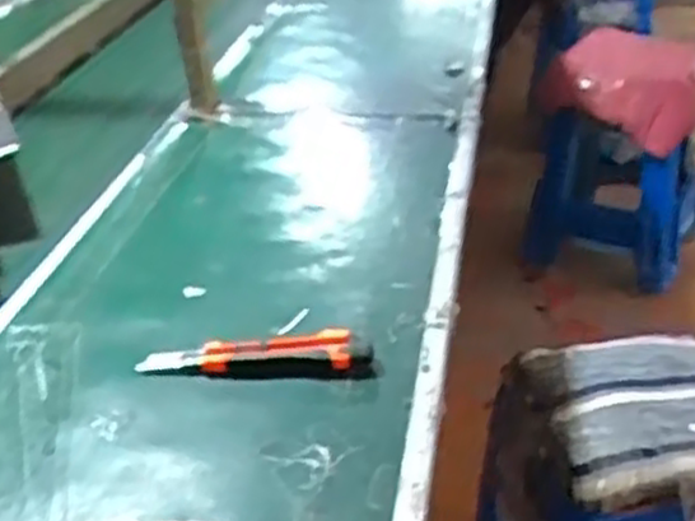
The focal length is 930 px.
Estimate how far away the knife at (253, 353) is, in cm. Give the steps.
Edge pixels: (144, 358), (373, 351)
Real size across the view ≈ 19.3 cm
Apparent size = sqrt((373 - 144)^2 + (358 - 351)^2) = 229 px
Distance = focal length * real size / apparent size = 930 * 19.3 / 229 = 78.4 cm
